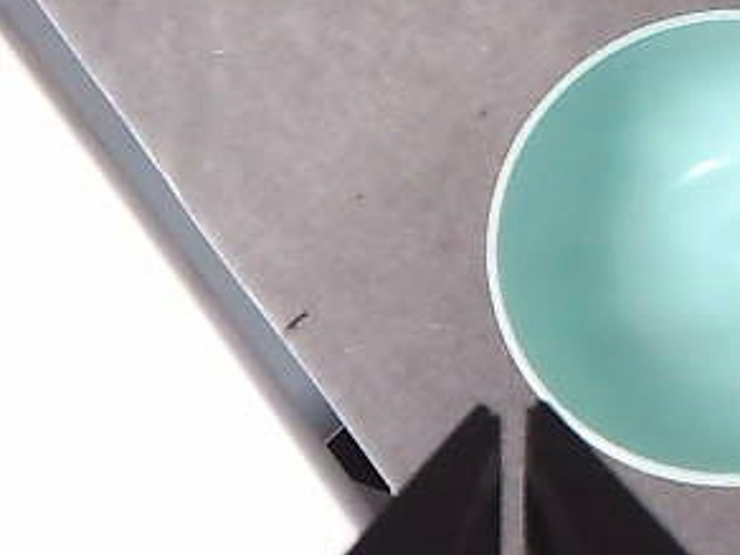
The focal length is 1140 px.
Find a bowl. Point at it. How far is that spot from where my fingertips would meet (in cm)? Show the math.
Where the fingertips would meet: at (515, 443), depth ≈ 12.3 cm
Bowl: at (736, 244), depth ≈ 32.8 cm
Ahead = object depth − fingertip depth = 32.8 − 12.3 = 20.5 cm
Right of the fingertips ≈ 6.5 cm
Down from the fingertips ≈ -0.8 cm
Total distance = √(ahead² + right² + down²) = √(20.5² + 6.5² + (-0.8)²) = 21.5 cm
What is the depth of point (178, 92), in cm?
41.1
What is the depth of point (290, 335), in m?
0.368
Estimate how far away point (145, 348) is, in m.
0.380
